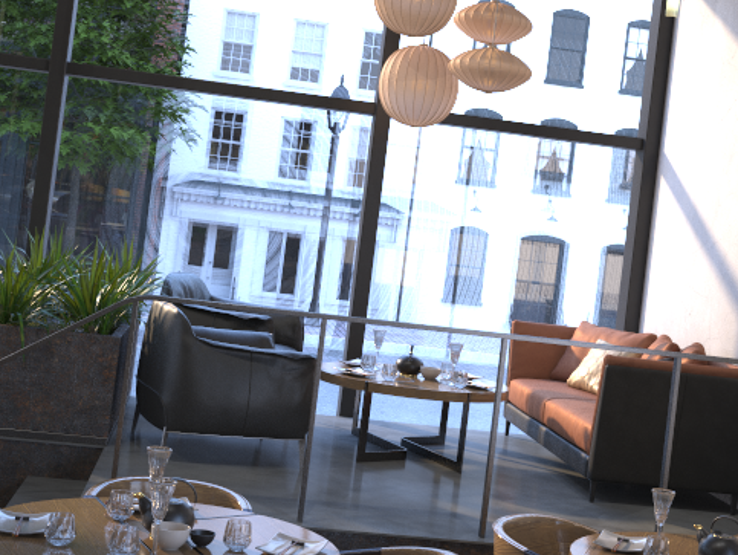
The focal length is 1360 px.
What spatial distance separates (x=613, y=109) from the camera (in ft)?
86.6

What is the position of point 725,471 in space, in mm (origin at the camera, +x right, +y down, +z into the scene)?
(1790, 973, 6811)

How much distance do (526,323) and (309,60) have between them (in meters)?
17.7

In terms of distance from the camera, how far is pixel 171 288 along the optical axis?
791cm

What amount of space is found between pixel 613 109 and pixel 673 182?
18.2 metres

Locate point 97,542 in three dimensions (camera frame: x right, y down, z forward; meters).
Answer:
(-0.80, 0.77, 4.09)

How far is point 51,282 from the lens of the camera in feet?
24.5

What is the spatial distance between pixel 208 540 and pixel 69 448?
2847 mm

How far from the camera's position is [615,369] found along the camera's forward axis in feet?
21.9

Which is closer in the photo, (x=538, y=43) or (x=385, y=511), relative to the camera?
(x=385, y=511)

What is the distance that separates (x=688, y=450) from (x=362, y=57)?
1983 centimetres

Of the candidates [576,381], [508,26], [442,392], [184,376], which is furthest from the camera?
[576,381]

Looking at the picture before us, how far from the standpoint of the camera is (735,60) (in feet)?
25.3

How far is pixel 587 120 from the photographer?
26333 millimetres

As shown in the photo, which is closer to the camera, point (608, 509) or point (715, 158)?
point (608, 509)

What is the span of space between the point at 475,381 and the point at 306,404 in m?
1.28

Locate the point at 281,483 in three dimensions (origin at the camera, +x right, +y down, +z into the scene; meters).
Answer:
(-0.40, 0.95, 6.38)

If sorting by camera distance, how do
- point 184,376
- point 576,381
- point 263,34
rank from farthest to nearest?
1. point 263,34
2. point 576,381
3. point 184,376

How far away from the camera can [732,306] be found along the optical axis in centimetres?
740

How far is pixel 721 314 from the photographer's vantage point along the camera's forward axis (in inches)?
297

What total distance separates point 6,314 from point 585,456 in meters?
2.98

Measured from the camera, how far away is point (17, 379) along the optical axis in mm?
6764

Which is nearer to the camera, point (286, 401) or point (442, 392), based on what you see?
point (286, 401)
